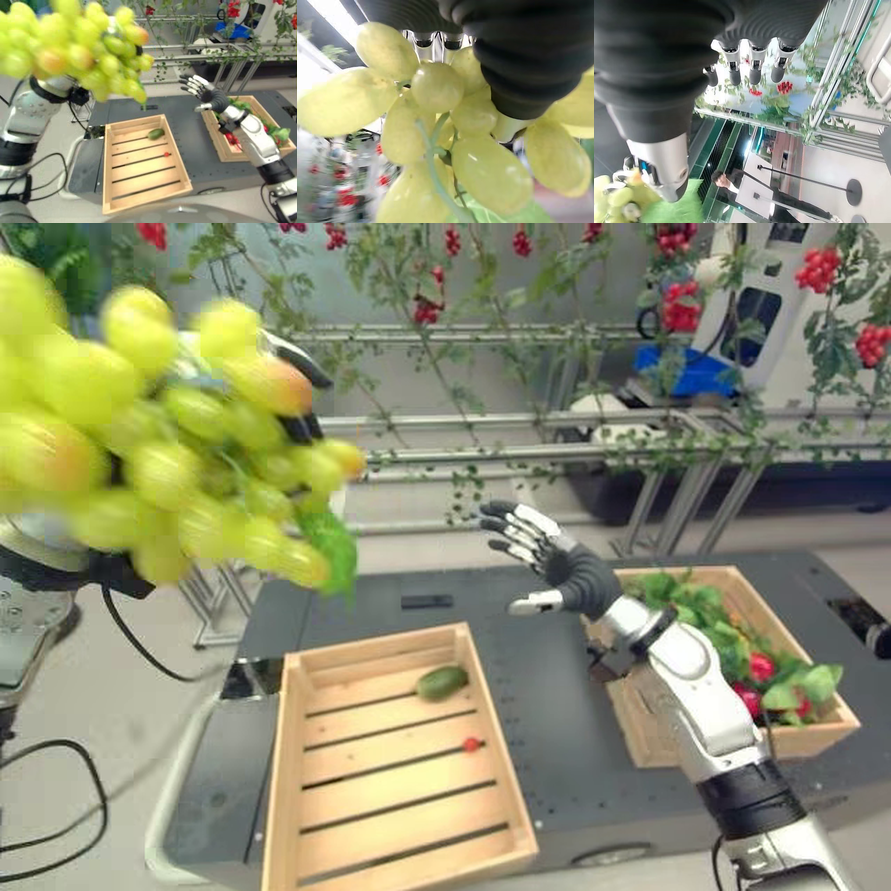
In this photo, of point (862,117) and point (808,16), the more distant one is point (862,117).
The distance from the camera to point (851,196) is 143.9 centimeters.
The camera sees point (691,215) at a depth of 19.4 centimeters.
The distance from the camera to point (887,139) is 61.8 centimeters.
